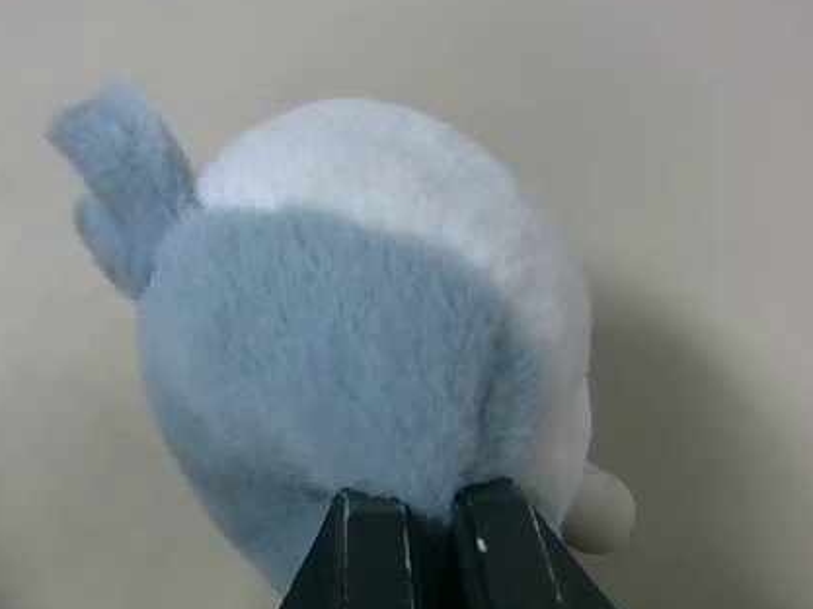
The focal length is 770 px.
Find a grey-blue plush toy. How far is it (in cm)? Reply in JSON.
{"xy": [365, 309], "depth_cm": 8.8}
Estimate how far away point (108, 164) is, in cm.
9.6
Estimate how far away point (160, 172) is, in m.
0.097
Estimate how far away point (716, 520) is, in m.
0.143
